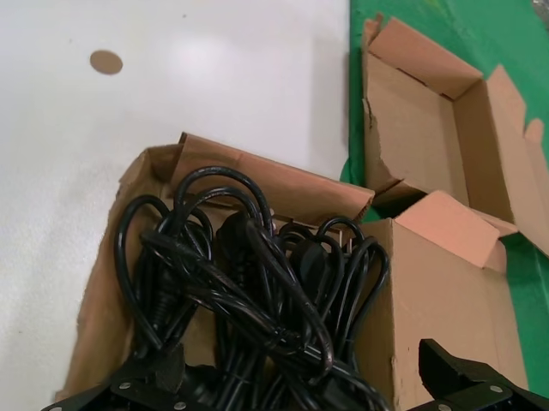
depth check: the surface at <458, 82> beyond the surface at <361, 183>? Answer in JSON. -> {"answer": true}
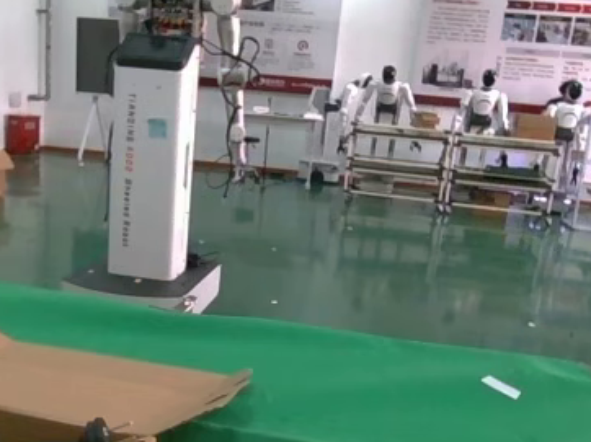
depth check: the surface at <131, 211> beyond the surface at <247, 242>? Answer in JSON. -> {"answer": false}
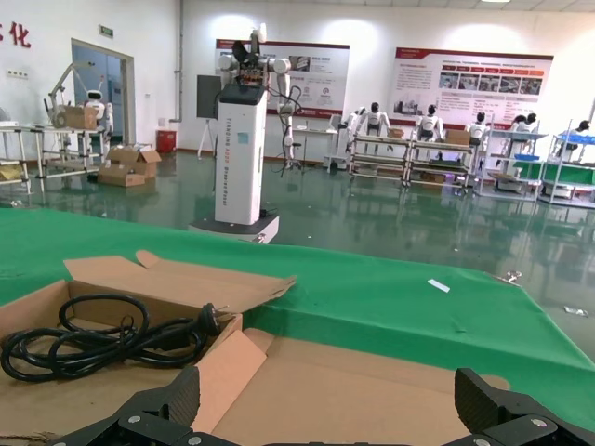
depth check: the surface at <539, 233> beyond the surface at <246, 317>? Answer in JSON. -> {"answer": true}
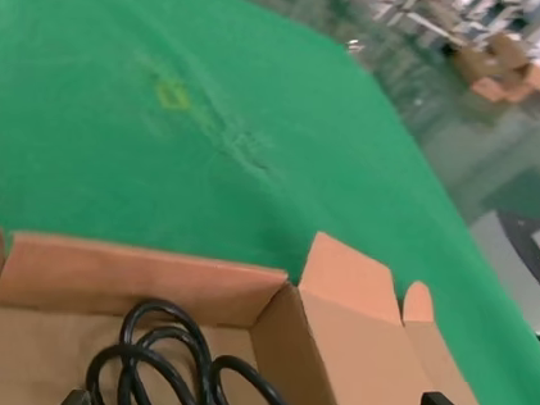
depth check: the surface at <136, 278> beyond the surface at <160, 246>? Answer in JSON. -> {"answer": false}
